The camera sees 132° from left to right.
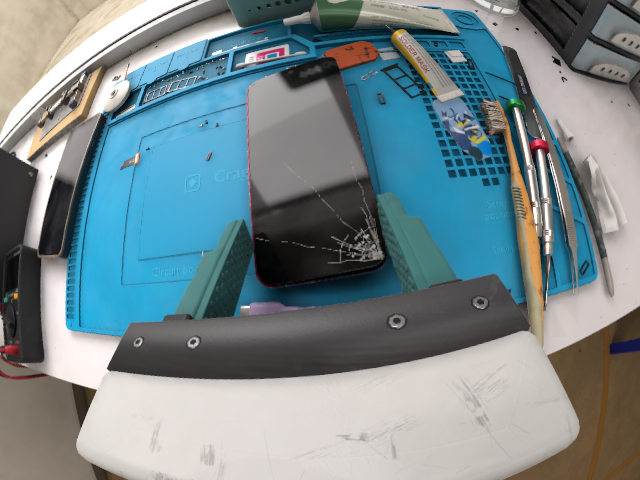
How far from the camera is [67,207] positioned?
19.5cm

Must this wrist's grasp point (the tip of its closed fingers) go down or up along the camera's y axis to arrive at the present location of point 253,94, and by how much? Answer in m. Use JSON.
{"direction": "up", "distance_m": 0.103}

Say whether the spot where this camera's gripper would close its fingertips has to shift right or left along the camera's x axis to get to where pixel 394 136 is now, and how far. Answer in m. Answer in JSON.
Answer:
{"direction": "right", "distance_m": 0.055}

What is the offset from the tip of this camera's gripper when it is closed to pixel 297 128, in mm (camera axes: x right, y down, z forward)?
(-10, -63, 19)

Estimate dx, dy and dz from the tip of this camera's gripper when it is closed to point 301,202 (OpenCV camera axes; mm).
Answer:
(-6, -12, 5)

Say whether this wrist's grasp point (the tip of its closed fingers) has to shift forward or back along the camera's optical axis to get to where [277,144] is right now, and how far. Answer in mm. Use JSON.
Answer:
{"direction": "forward", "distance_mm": 20}

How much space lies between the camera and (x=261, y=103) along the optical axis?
0.186 metres

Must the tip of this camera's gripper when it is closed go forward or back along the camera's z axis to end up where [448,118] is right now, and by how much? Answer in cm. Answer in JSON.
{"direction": "forward", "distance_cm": 2.1}

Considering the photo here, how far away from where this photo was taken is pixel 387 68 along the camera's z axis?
19.1cm

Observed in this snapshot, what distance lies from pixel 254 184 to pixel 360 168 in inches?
2.63

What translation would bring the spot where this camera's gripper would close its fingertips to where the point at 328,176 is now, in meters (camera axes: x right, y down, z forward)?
(0.009, -0.027, 0.005)

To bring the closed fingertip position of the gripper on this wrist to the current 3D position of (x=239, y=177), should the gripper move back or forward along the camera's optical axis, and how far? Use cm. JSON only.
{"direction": "forward", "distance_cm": 3.0}

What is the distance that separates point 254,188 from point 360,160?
0.067m

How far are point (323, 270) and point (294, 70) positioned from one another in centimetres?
15.3

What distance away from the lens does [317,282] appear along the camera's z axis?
0.158m

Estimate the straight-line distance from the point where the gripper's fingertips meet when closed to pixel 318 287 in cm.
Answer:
3.8

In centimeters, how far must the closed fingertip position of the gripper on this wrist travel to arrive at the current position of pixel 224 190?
7.3

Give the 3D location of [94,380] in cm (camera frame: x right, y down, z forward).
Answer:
(-19.7, 12.3, 16.3)

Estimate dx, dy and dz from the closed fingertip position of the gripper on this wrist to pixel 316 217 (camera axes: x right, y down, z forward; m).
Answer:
(0.002, -0.003, 0.001)

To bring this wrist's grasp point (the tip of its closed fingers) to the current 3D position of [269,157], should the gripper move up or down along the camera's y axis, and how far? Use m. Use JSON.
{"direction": "up", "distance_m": 0.043}
